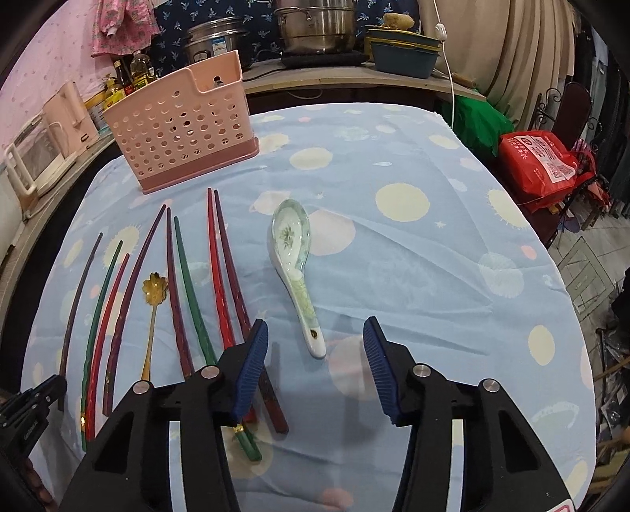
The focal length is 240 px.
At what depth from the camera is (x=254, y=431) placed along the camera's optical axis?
11.5cm

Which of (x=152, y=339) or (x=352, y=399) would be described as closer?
(x=352, y=399)

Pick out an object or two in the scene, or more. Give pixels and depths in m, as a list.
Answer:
- ceramic spoon (293, 268): 0.177 m
- pink holder (181, 129): 0.228 m

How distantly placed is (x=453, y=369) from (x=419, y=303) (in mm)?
51

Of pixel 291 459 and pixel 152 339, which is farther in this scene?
pixel 152 339

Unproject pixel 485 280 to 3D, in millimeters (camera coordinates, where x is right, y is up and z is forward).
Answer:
(132, -12, 159)

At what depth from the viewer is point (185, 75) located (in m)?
0.176

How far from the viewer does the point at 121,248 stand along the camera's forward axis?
0.218m

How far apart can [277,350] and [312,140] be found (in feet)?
0.883

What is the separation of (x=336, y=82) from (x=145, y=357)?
2.109ft

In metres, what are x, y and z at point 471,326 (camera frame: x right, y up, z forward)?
(0.106, -0.043, 0.140)

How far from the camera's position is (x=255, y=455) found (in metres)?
0.104

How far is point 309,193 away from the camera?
0.230 m

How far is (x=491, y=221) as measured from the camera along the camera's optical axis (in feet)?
0.636

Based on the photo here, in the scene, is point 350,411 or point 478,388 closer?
point 478,388

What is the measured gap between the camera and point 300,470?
10.1 cm

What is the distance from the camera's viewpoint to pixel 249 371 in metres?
0.084

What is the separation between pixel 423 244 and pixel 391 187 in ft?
0.249
